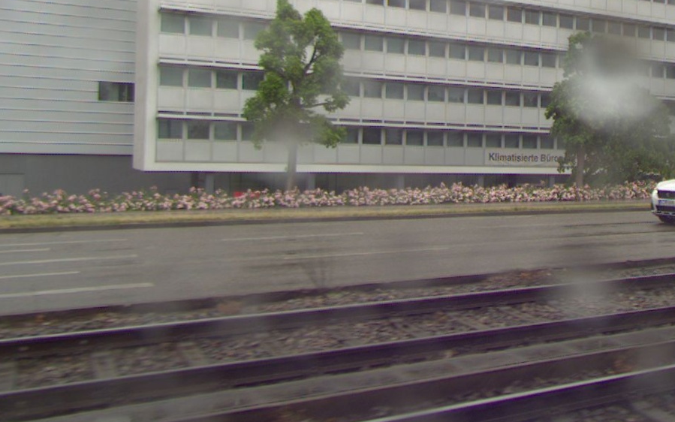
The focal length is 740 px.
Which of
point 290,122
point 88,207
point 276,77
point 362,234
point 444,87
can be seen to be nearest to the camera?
point 362,234

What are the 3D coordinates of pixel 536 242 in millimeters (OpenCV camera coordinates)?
(3445, 537, 12544)

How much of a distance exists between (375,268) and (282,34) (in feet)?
56.3

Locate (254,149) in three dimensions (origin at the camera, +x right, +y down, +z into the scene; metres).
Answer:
(-5.71, -4.16, 53.40)

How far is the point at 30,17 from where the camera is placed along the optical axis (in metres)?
63.6

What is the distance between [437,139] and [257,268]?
49.3 meters

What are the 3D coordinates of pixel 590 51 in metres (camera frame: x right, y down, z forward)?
(10.45, -6.31, 29.12)

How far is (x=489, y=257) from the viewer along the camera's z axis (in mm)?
10877

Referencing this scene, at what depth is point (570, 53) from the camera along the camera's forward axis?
28.8m

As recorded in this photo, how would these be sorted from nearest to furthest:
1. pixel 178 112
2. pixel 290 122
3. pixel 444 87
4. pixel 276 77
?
pixel 276 77
pixel 290 122
pixel 178 112
pixel 444 87

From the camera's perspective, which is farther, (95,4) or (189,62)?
(95,4)

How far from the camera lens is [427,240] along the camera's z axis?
12987 millimetres

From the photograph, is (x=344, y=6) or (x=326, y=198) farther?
(x=344, y=6)

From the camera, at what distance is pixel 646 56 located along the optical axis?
6484 centimetres

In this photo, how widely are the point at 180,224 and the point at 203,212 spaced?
3.67m

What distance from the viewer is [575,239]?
41.8 feet

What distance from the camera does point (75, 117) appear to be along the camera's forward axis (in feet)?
215

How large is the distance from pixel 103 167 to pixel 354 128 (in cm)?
2366

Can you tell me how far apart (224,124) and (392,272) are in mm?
44932

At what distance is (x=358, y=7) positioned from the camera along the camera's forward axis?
180 feet

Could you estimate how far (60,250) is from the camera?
41.0ft

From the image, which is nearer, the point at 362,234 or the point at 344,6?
the point at 362,234

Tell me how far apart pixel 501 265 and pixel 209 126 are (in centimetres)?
4450
